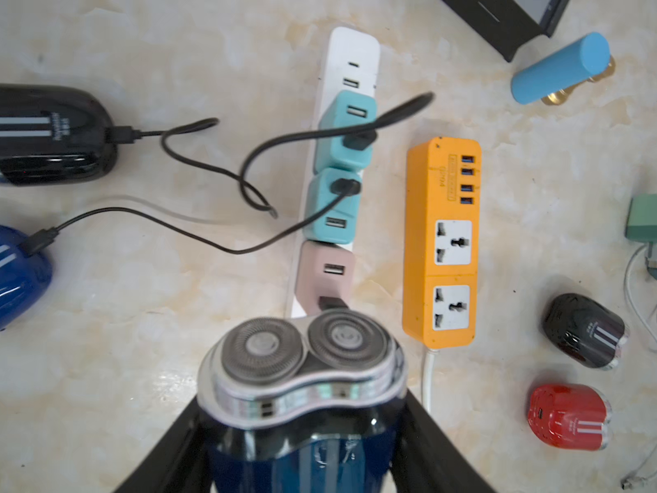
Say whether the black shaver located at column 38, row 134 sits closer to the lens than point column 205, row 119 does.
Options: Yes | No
Yes
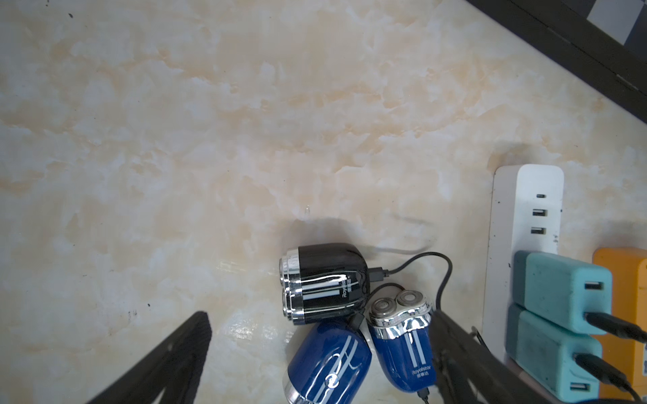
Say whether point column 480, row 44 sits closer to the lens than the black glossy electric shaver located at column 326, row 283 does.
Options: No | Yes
No
